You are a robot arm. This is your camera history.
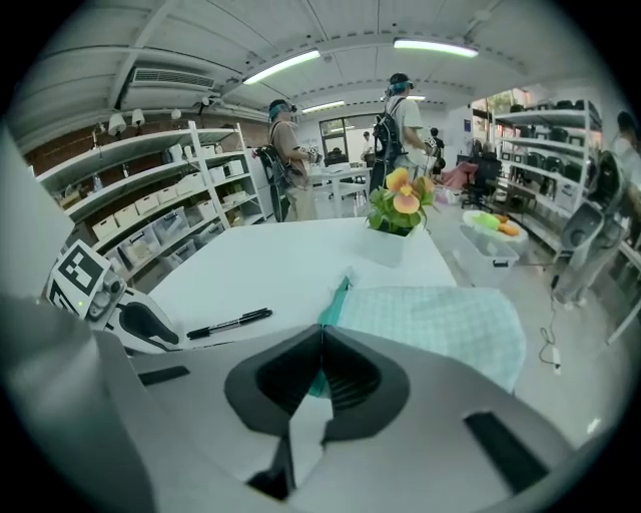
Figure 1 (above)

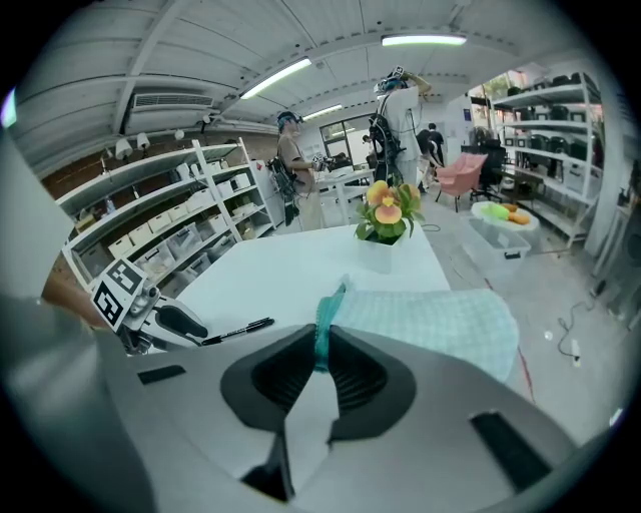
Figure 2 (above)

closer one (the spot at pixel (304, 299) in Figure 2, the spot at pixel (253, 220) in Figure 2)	spot at pixel (304, 299) in Figure 2
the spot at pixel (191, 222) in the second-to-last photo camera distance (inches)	63.1
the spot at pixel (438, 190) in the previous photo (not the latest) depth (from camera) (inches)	96.1
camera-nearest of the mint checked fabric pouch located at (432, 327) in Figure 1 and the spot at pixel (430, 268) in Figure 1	mint checked fabric pouch located at (432, 327) in Figure 1
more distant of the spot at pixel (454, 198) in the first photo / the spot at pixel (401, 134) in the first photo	spot at pixel (454, 198) in the first photo
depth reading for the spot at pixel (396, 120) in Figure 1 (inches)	37.8
